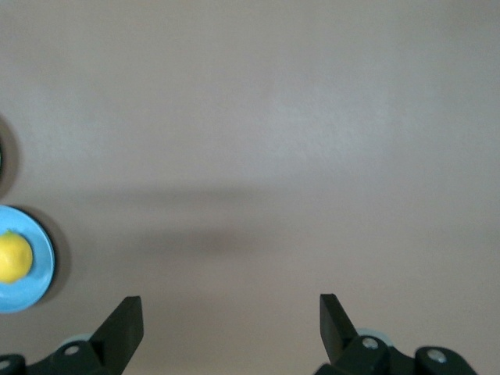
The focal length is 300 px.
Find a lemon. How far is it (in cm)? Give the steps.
Location: (16, 254)
Edges: (16, 233), (16, 280)
Apparent span = 280 - 233 = 47 px
Physical span ~ 8.1 cm
Depth = focal length * physical span / apparent span = 300 * 8.1 / 47 = 51.7 cm
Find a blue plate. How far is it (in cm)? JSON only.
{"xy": [19, 294], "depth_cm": 55.6}
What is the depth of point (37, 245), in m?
0.55
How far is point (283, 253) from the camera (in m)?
0.54
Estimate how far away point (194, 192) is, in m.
0.54
